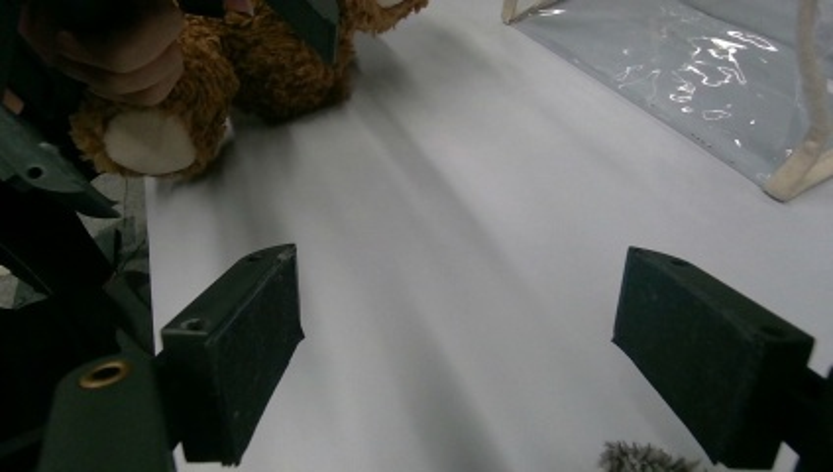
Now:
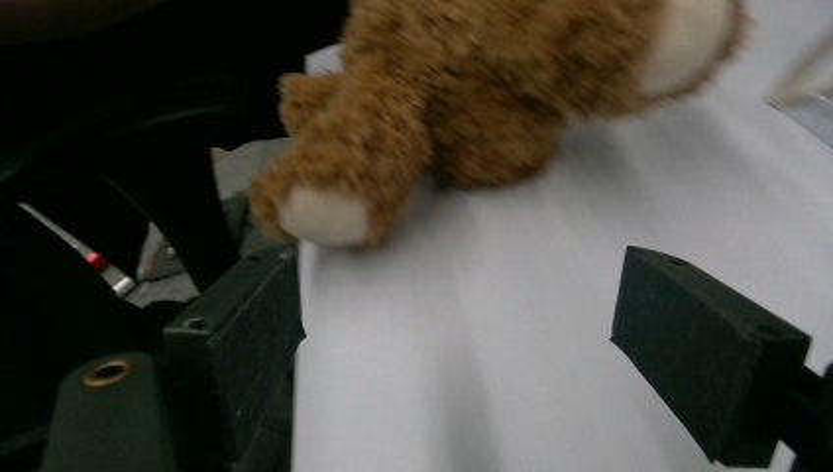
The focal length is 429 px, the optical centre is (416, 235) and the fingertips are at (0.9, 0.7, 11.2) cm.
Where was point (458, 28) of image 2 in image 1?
out of view
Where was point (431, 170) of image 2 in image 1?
[252, 108]
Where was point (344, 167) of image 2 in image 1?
[155, 90]
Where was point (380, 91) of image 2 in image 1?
[179, 31]
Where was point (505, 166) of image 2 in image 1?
[309, 89]
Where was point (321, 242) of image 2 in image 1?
[155, 173]
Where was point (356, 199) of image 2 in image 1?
[175, 121]
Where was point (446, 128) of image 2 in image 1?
[250, 62]
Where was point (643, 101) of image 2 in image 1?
[389, 13]
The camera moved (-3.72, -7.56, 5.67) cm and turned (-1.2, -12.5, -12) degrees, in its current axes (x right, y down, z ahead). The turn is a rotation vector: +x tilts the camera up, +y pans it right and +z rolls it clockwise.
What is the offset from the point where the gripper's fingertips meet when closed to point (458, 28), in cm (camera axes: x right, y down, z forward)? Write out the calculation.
In image 1: out of view, so can't triangulate
Estimated depth ≈ 21.2 cm
Right of the camera = (x − centre x) × depth ÷ focal length = (458 − 416) × 21.2 ÷ 429 = 2.1 cm
Down from the camera = (y − centre y) × depth ÷ focal length = (28 − 235) × 21.2 ÷ 429 = -10.2 cm
From the fingertips = (right, down, depth) − fingertips = (2.1, -10.2, 21.2) − (0.9, 0.7, 11.2) = (1.2, -10.9, 10.0) cm
Between the fingers? no
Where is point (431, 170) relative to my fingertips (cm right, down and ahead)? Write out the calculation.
In image 1: (252, 108)
Lens distortion: small
With the camera's turn undone = (252, 108) rotated by (1.2, 12.5, 12) degrees = (380, 84)
Disparity in y = 84 − 170 = -86 px
Pixels from centre = 84 − 235 = -151 px
Depth = (focal length × move down − pixels from centre × move ahead) ÷ disparity = (429 × (-7.56) − (-151) × 5.67) ÷ (-86) = (-3243.24 − (-856.17)) ÷ (-86) = -2387.07 ÷ (-86) = 27.8 cm
Right of the camera = (x − centre x) × depth ÷ focal length = (431 − 416) × 27.8 ÷ 429 = 1.0 cm
Down from the camera = (y − centre y) × depth ÷ focal length = (170 − 235) × 27.8 ÷ 429 = -4.2 cm
From the fingertips = (right, down, depth) − fingertips = (1.0, -4.2, 27.8) − (0.9, 0.7, 11.2) = (0.1, -4.9, 16.6) cm
Between the fingers? no
